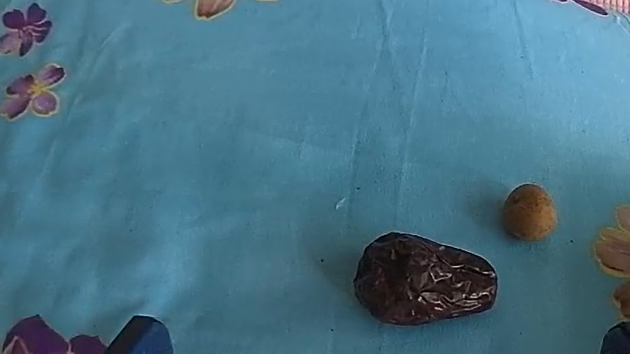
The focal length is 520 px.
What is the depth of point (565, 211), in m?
0.239
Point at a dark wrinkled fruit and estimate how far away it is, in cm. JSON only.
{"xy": [407, 281], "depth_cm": 18.0}
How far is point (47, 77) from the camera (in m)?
0.243
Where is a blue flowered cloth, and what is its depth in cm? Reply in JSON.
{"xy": [79, 136], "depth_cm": 22.6}
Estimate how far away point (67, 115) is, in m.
0.232
